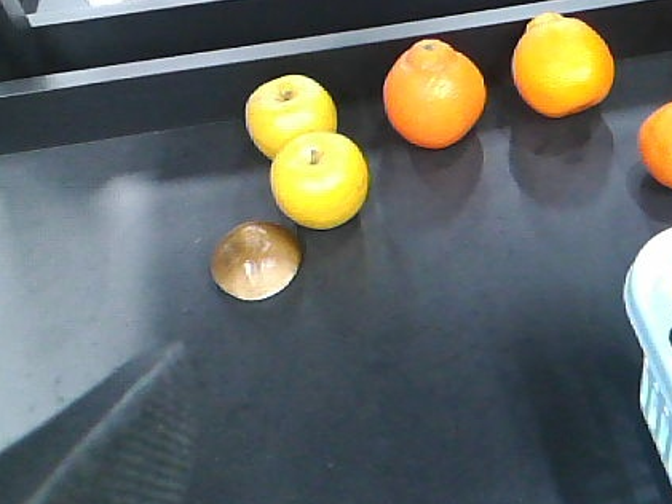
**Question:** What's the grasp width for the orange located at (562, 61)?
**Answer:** 92 millimetres

